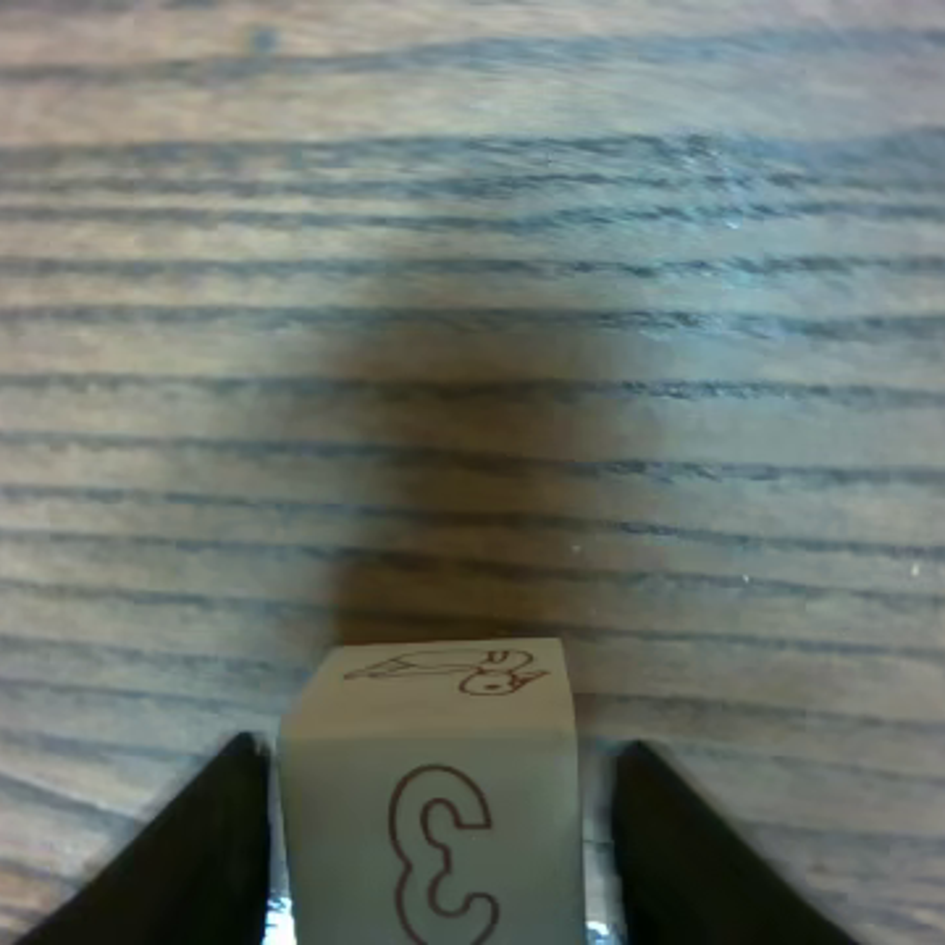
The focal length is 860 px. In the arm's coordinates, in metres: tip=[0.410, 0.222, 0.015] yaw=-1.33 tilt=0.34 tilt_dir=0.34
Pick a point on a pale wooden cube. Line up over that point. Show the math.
Pale wooden cube: at (429, 838)
Where the gripper would land: (460, 781)
Gap right in the picture ≈ -0.003 m
Gap up in the picture ≈ 0.002 m
Picture right, in the arm's axes = (cos(yaw), sin(yaw)) = (cos(-1.33), sin(-1.33)) = (0.238, -0.971)
Picture up, in the arm's axes = (-sin(yaw), cos(yaw)) = (0.971, 0.238)
Move = gap right × picture right + gap up × picture up = -0.003 × (0.238, -0.971) + 0.002 × (0.971, 0.238) = (0.001, 0.003) m
Target = tip + move = (0.410, 0.222) + (0.001, 0.003) = (0.411, 0.225) m
Distance to move = √(0.001² + 0.003²) = 0.003 m
Lined up before moving (within 0.02 m)? 0.003 < 0.02, so yes
